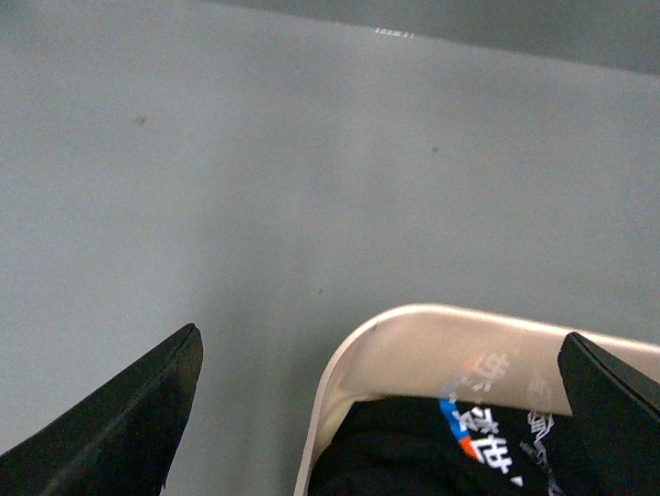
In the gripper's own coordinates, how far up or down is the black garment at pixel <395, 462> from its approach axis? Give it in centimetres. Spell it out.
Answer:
twenty-three centimetres down
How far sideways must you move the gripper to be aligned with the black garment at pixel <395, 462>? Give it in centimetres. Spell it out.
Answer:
three centimetres to the right
